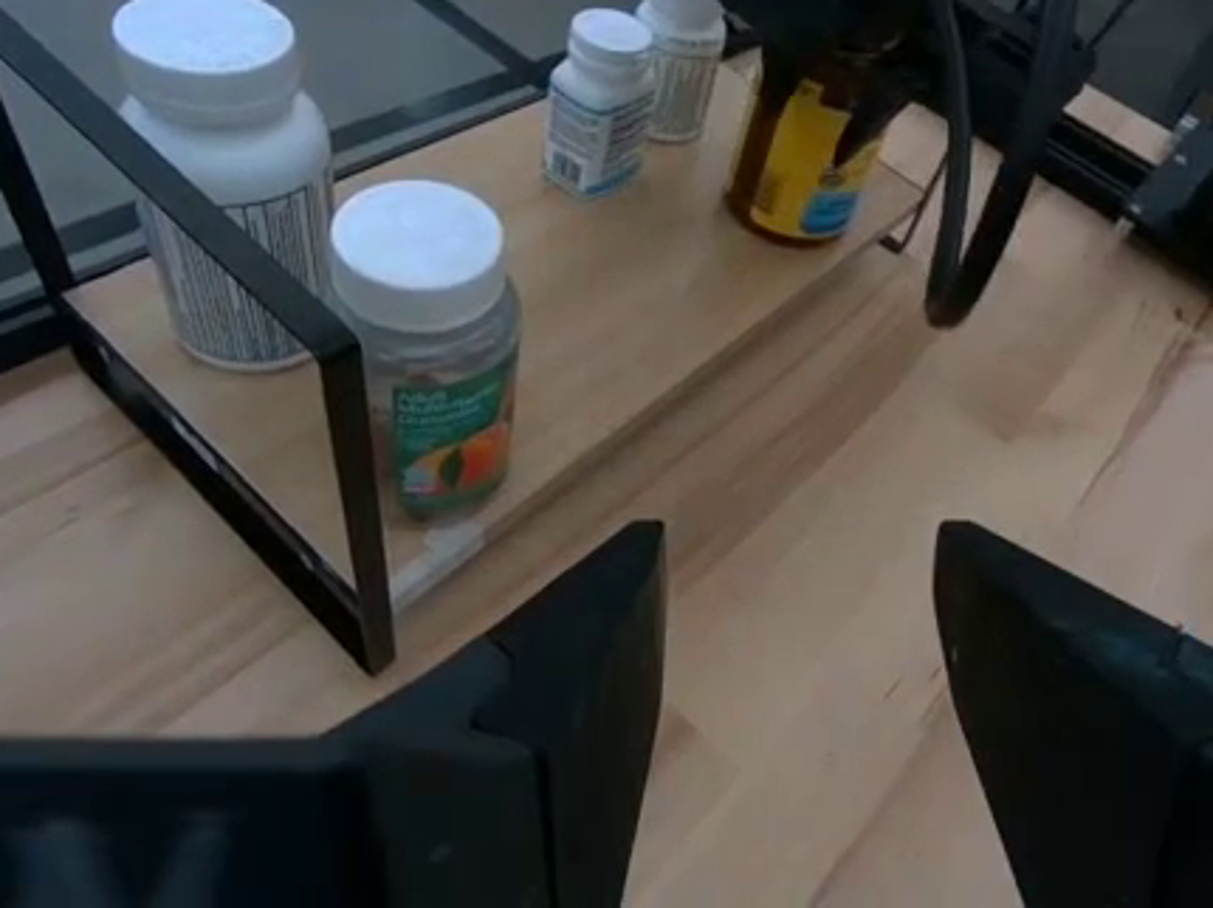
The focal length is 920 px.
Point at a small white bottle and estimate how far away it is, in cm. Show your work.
Position in the image: (599, 100)
Opposite edges: (593, 197), (608, 8)
Span in the image = sqrt((608 - 593)^2 + (197 - 8)^2) = 190 px
Physical span: about 9.2 cm
Distance from the camera = focal length * physical span / span in the image = 920 * 9.2 / 190 = 44.5 cm
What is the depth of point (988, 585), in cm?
8.9
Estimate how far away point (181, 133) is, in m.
0.29
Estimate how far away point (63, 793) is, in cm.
3.4
